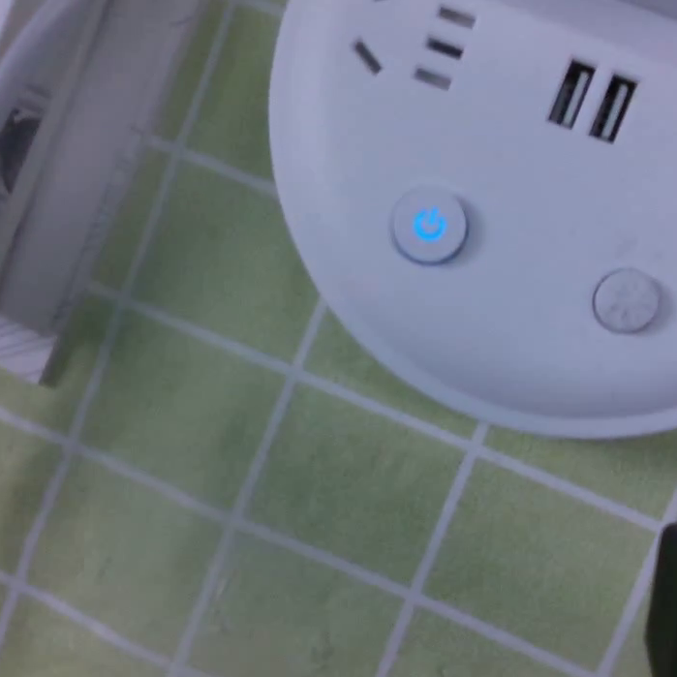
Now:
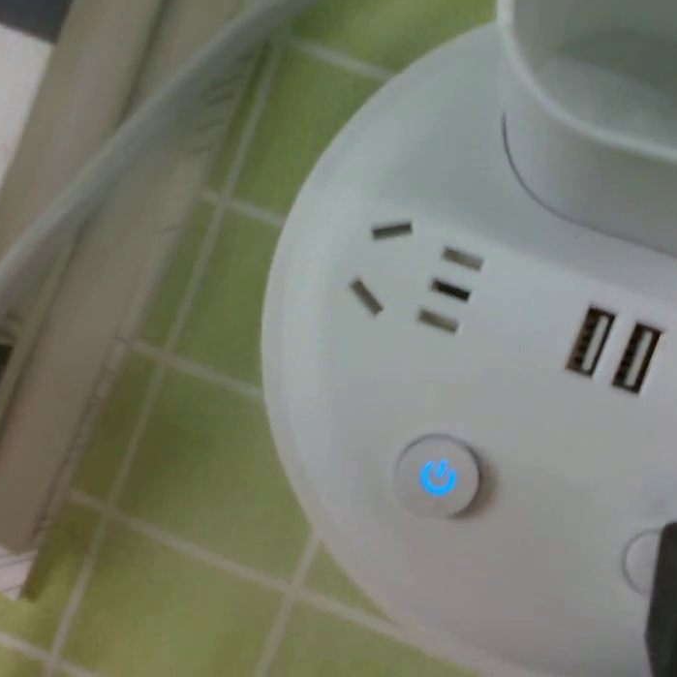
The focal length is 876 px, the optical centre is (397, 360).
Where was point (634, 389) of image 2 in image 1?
[610, 139]
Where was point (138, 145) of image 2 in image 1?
out of view
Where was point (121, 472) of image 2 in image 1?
[136, 262]
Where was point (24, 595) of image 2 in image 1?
[44, 381]
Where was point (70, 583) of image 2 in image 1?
[89, 366]
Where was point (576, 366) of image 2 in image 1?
[558, 119]
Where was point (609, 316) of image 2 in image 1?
[589, 70]
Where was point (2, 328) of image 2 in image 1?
[30, 102]
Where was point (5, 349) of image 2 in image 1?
[33, 122]
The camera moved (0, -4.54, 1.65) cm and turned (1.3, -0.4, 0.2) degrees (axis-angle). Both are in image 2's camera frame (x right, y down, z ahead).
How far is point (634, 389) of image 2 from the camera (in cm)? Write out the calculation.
In image 1: (610, 139)
Lens distortion: small
Without the rotation = (610, 139) rotated by (-1.3, 0.4, -0.2) degrees = (615, 159)
Shift in y = 159 - 389 = -230 px
Pixels from centre = 159 - 360 = -201 px
Depth = (focal length × move down - pixels from centre × move ahead) / shift = (876 × (-4.54) - (-201) × 1.65) / (-230) = (-3977.04 - (-331.65)) / (-230) = -3645.39 / (-230) = 15.8 cm
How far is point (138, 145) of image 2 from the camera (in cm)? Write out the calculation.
In image 1: out of view, so can't triangulate
Depth by eye ≈ 17.0 cm
